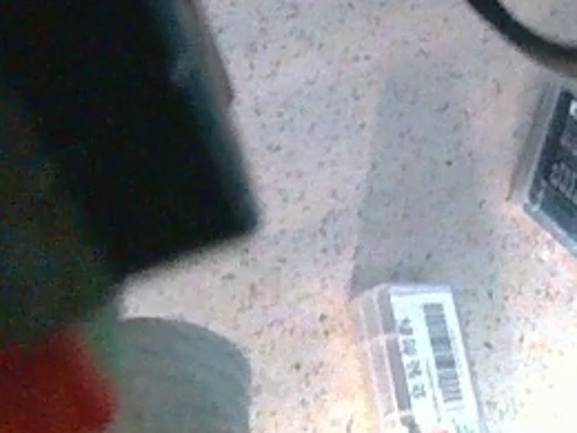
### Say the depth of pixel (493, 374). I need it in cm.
34.4 cm.

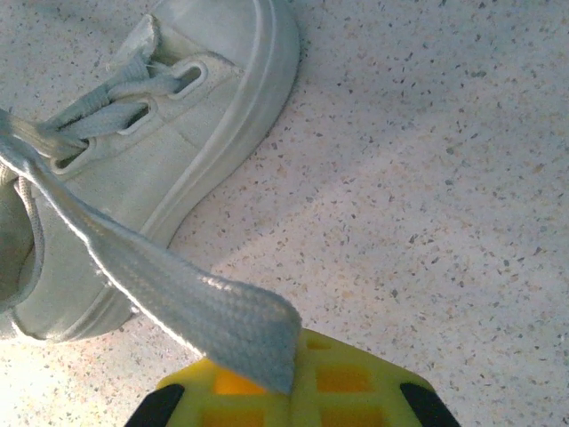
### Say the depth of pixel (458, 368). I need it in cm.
18.4 cm.

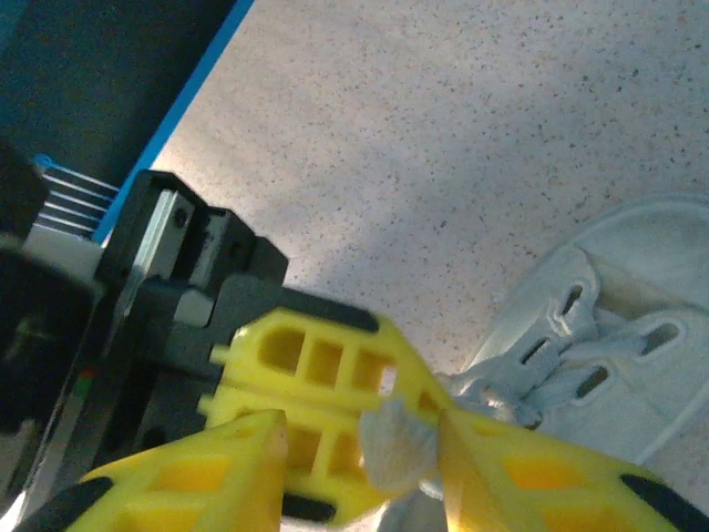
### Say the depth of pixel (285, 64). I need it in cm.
44.6 cm.

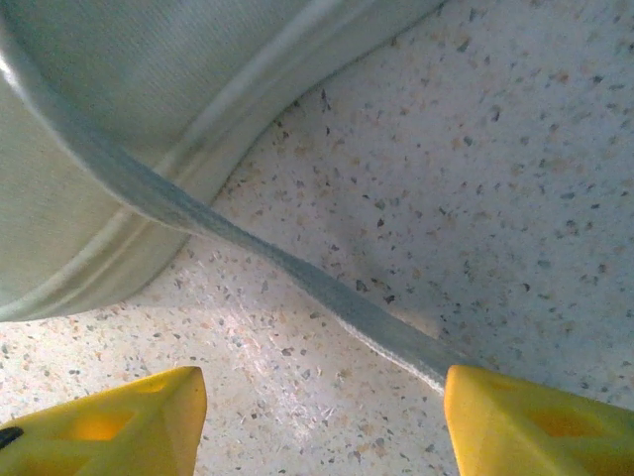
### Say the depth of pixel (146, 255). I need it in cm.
12.1 cm.

